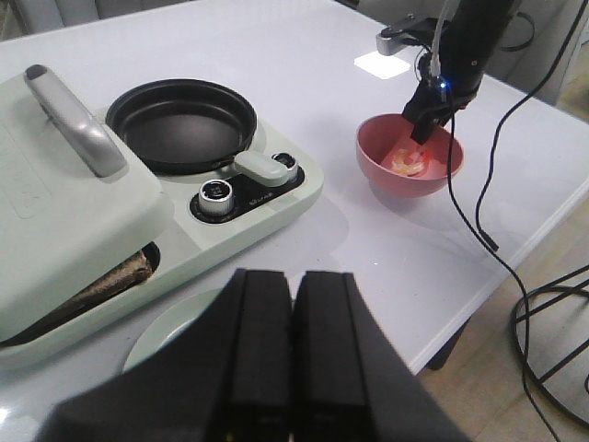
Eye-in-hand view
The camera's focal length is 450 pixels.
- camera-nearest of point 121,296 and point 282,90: point 121,296
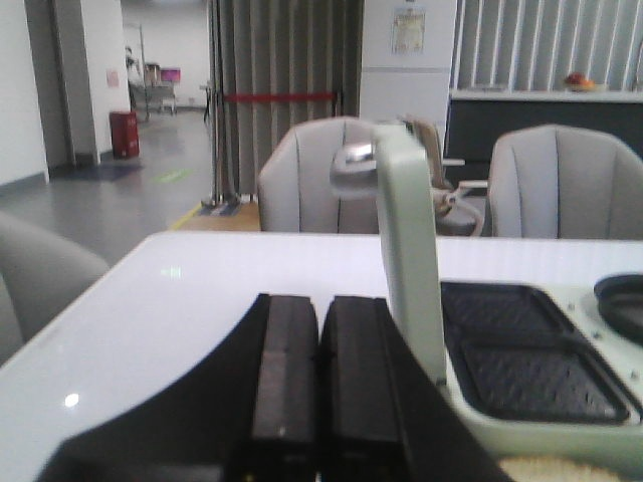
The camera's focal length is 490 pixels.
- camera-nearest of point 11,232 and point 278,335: point 278,335
